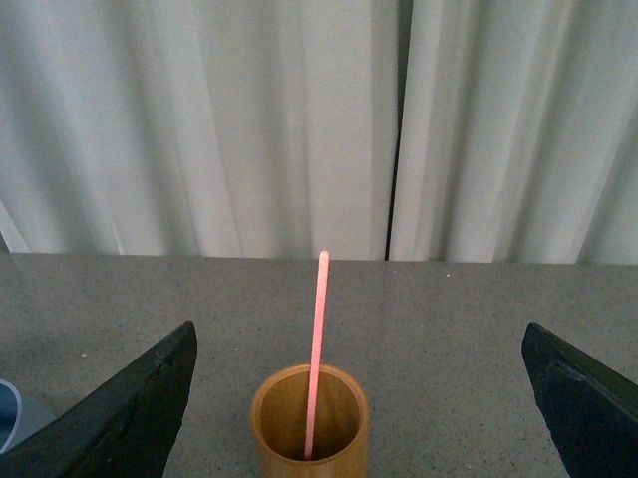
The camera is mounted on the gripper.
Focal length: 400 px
How far off is the spot at pixel column 501, row 182 from whoever took this picture?
[A] 39.6 cm [B] 57.2 cm [C] 27.4 cm
B
What distance separates the spot at pixel column 524, row 214 from the camera?
[A] 64.2 cm [B] 128.8 cm
A
The spot at pixel column 194, row 168 is how far from the camera?
[A] 101.3 cm [B] 60.0 cm [C] 21.1 cm [D] 35.5 cm
B
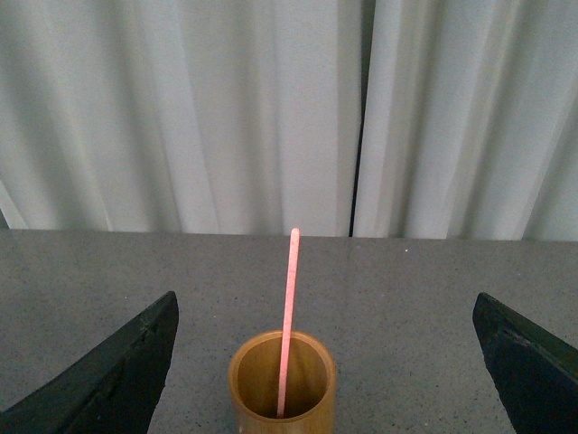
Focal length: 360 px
How far off is the spot at pixel column 297, row 389 from whoever took this picture?
[A] 19.0 cm [B] 31.3 cm
B
What distance separates the spot at pixel column 236, row 14 from the camera?
[A] 88.7 cm [B] 49.4 cm [C] 27.5 cm [D] 15.3 cm
B
The spot at pixel column 273, row 184 is how far from the camera?
[A] 31.4 cm [B] 65.0 cm
B
